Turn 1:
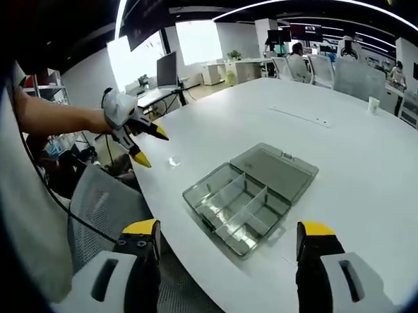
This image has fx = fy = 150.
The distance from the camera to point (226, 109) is 0.67 meters.
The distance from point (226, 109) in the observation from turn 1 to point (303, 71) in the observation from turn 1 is 1.91 meters.
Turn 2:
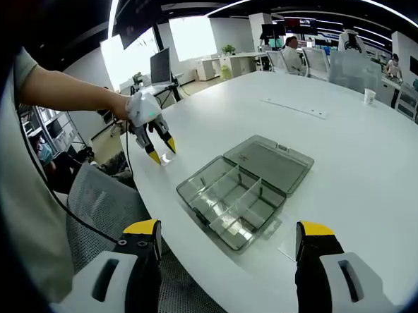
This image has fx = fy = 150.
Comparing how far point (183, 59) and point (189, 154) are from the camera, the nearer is point (189, 154).
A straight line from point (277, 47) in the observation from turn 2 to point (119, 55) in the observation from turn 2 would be 4.27 meters long.
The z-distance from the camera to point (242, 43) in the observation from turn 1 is 4.45 meters.
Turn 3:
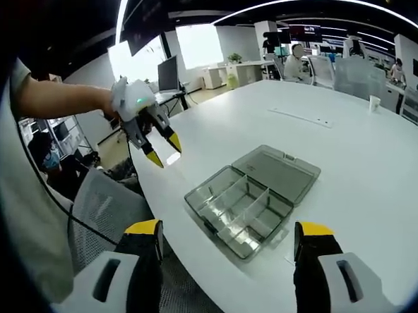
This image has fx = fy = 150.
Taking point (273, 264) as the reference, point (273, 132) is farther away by 0.28 meters.
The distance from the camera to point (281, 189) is 0.25 meters.
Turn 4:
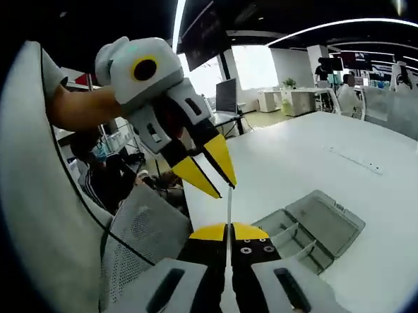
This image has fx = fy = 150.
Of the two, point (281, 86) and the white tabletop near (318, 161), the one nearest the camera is the white tabletop near (318, 161).
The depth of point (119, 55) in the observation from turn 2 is 2.86 meters.
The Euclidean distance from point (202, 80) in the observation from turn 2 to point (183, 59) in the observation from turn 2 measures 0.96 meters.
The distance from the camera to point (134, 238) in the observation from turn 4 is 0.21 meters.
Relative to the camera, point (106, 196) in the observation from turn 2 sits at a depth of 0.25 meters.
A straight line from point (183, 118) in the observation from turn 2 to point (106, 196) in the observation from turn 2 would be 0.46 meters long.
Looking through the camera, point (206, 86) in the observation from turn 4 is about 3.92 meters away.
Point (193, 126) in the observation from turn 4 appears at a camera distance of 0.14 meters.
